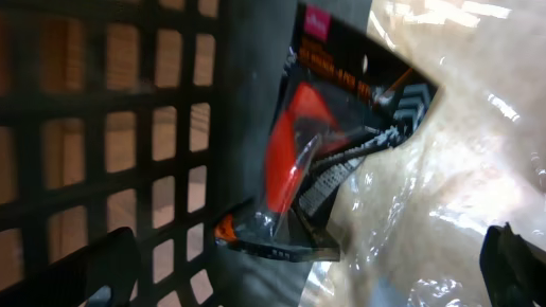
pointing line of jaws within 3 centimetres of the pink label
no

